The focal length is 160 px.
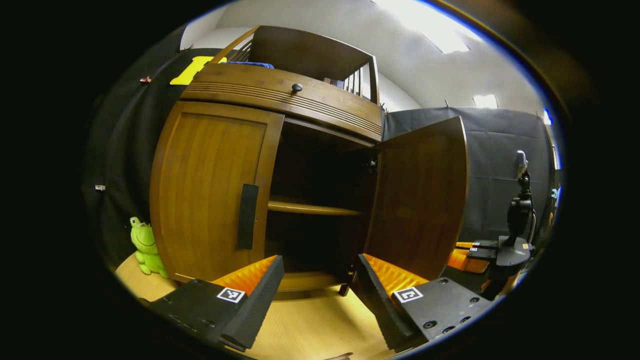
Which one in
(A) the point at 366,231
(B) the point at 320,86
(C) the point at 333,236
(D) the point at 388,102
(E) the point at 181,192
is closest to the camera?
(E) the point at 181,192

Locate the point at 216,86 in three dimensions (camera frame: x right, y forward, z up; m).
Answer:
(-0.230, 0.241, 0.244)

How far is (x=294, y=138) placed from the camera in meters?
0.456

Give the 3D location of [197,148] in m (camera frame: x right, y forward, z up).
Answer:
(-0.239, 0.242, 0.076)

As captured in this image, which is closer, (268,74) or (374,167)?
(268,74)

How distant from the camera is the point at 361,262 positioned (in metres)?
0.128

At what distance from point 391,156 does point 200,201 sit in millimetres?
456

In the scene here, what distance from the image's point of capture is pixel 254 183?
0.299 metres

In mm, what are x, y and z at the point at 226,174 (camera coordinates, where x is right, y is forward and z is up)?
(-178, 274, 17)

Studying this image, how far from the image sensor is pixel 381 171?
1.318 ft

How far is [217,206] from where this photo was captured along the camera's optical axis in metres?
0.266

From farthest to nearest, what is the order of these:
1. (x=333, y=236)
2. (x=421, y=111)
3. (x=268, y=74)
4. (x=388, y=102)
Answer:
(x=388, y=102) → (x=421, y=111) → (x=333, y=236) → (x=268, y=74)

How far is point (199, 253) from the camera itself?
24.3cm

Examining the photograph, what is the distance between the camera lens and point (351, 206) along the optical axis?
0.492 meters

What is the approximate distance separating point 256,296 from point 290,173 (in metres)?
0.578

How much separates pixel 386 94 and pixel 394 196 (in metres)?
2.204

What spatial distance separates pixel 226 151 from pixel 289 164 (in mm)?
361

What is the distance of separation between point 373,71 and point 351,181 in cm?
53.3

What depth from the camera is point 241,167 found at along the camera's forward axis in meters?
0.286

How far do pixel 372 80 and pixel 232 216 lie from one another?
68.4 centimetres

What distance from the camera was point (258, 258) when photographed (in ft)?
0.985

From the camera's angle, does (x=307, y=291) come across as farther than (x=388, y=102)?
No
